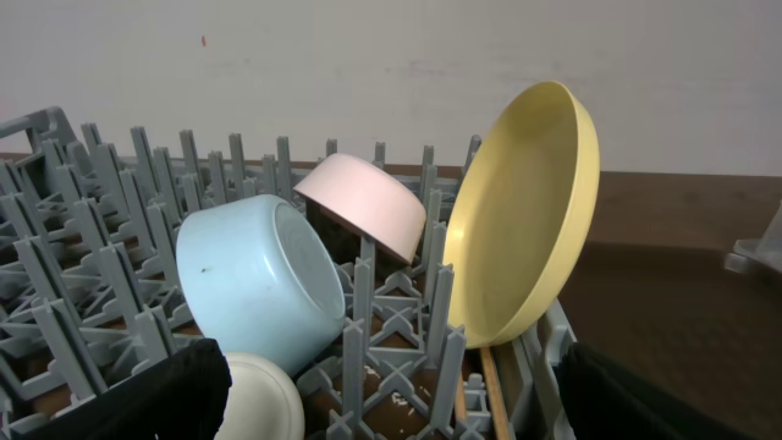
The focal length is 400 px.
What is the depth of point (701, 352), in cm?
32.2
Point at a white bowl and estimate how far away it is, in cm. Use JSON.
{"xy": [364, 204], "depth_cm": 28.9}
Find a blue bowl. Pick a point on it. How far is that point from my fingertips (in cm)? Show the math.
Where the fingertips would meet: pixel (390, 361), depth ≈ 9.5 cm
Blue bowl: pixel (255, 281), depth ≈ 19.7 cm
Forward = object depth - fingertip depth = 19.7 - 9.5 = 10.2 cm
Right of the fingertips ≈ -6.8 cm
Down from the fingertips ≈ -0.3 cm
Distance = √(forward² + right² + down²) = √(10.2² + (-6.8)² + (-0.3)²) = 12.3 cm
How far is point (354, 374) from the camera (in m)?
0.220
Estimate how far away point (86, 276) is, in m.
0.335
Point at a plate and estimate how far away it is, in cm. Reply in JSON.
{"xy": [526, 232], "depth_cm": 26.7}
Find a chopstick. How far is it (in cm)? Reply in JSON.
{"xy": [496, 391], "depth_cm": 25.6}
